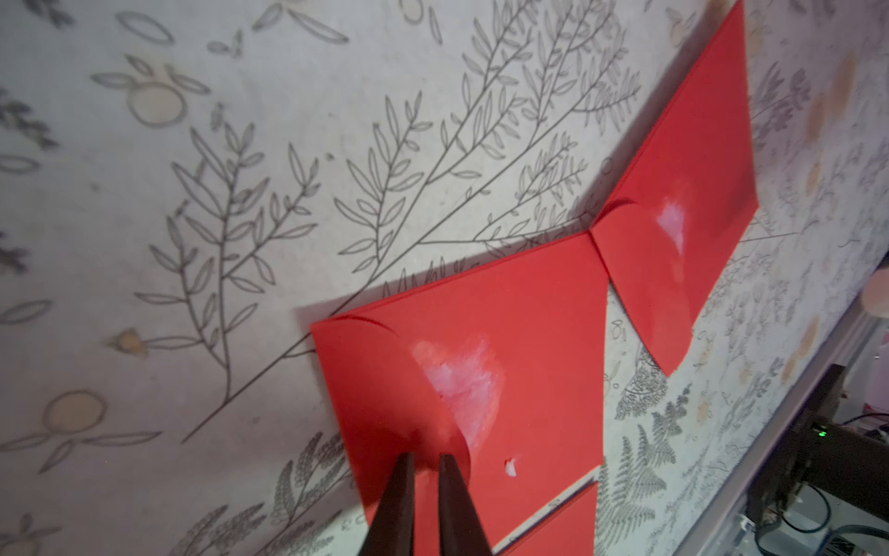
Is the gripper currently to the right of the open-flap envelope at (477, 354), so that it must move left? No
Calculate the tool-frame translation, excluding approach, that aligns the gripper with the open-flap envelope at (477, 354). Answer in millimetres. Right 14 millimetres; up 25 millimetres
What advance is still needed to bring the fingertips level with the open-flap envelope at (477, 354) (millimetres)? 18 millimetres
